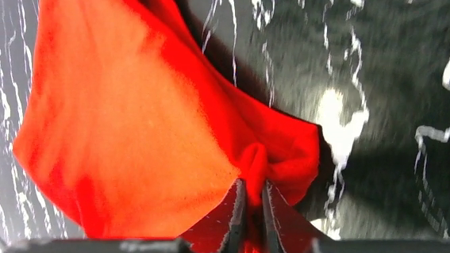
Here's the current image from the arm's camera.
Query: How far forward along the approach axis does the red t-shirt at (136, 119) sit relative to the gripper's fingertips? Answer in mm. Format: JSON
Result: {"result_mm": 64}
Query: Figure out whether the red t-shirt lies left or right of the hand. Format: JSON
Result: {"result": "left"}
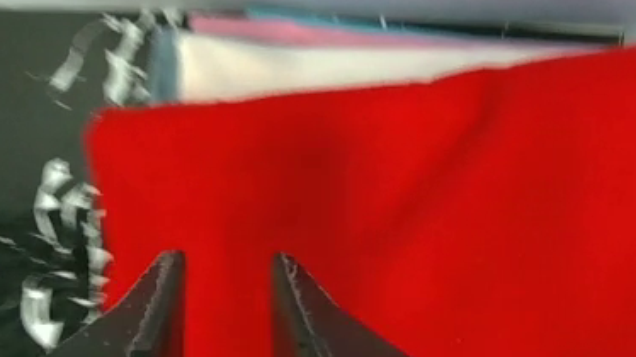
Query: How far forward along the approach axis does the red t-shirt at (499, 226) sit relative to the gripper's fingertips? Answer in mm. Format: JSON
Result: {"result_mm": 25}
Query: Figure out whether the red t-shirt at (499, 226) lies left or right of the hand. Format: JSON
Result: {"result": "right"}
